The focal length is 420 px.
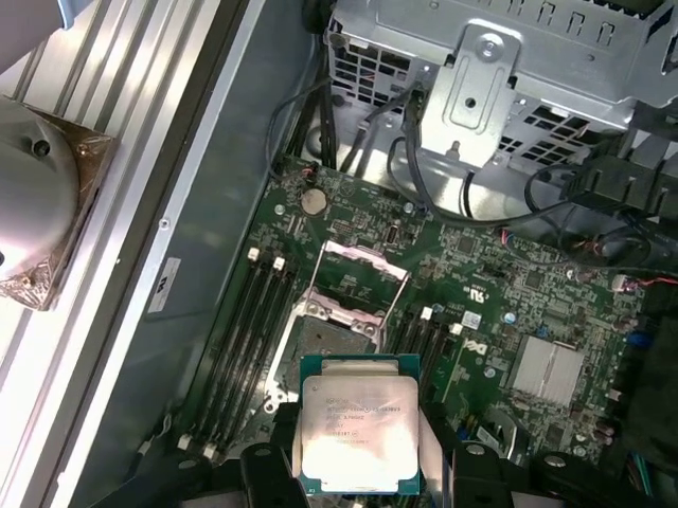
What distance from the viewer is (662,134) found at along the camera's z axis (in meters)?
0.25

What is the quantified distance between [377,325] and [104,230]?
0.24 m

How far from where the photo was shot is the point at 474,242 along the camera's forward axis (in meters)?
0.33

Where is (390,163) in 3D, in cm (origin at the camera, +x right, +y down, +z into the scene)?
(4.2, -7.5, 33.1)

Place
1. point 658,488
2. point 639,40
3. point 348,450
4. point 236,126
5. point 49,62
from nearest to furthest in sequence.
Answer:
1. point 348,450
2. point 236,126
3. point 639,40
4. point 658,488
5. point 49,62

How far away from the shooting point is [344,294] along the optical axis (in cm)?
32.5

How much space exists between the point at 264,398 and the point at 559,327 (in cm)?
23.2

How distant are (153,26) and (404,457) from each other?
398 millimetres

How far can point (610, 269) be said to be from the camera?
0.32 meters

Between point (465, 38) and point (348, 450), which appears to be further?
point (465, 38)

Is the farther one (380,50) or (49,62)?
(49,62)

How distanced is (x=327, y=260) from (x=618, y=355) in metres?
0.23

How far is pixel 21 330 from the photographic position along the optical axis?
0.36 m

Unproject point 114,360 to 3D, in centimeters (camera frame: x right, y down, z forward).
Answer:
(-9.4, 4.3, 17.7)

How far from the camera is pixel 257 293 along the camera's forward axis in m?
0.32

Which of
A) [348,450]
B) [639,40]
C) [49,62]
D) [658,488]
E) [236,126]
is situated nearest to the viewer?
[348,450]

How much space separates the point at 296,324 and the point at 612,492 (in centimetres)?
24.7

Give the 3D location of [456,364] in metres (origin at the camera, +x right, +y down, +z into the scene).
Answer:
(0.091, 0.081, 0.321)

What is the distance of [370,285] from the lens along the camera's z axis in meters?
0.33

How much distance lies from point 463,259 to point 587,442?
16.6cm

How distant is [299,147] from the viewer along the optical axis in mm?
347

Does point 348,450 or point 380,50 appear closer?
point 348,450

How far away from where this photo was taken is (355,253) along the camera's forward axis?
0.911 feet
